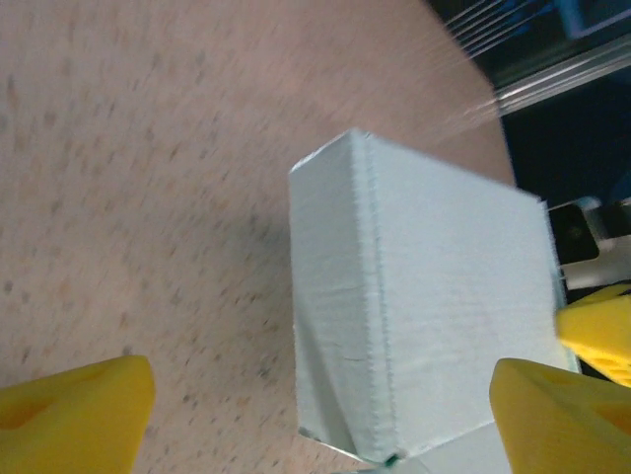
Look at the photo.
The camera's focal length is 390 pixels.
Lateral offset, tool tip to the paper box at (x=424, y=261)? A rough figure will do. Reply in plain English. Laterally, the paper box at (x=424, y=261) lies away from the gripper tips by 4 cm right.
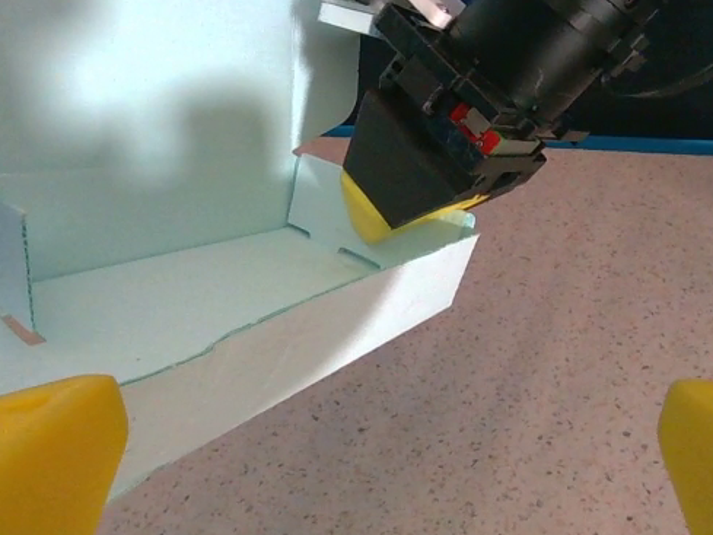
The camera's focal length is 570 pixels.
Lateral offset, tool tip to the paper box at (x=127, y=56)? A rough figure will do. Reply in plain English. Laterally, the paper box at (x=127, y=56) lies away from the gripper tips by 10 cm left.
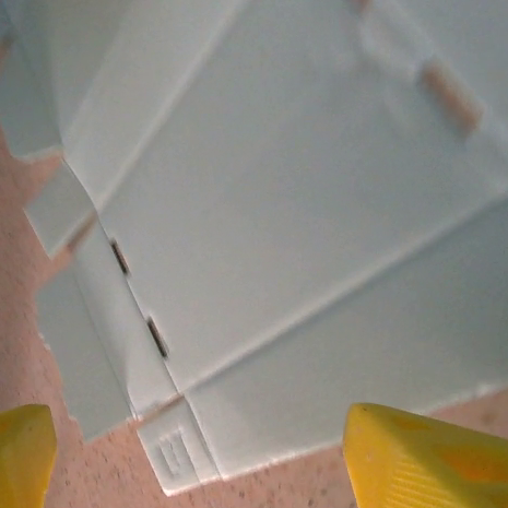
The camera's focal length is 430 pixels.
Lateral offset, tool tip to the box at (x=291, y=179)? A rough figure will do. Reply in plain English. Laterally, the box at (x=291, y=179) lies away from the gripper tips by 3 cm right.
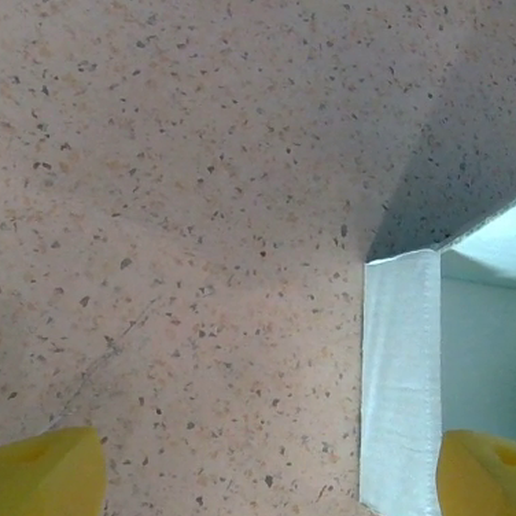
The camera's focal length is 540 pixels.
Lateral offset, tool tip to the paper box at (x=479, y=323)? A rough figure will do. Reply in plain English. Laterally, the paper box at (x=479, y=323) lies away from the gripper tips by 10 cm right.
